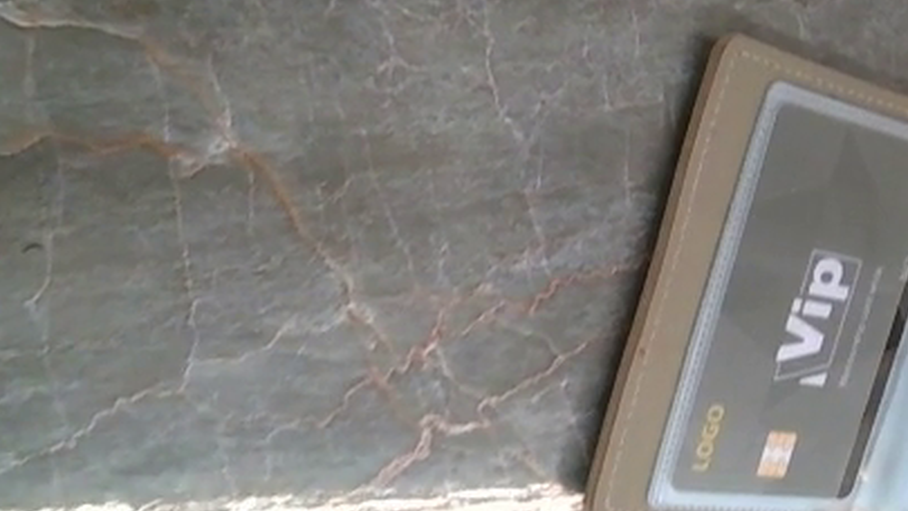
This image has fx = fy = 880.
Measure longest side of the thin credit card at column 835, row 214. 8.6 centimeters.
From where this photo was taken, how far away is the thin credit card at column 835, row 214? 19.0 centimeters.
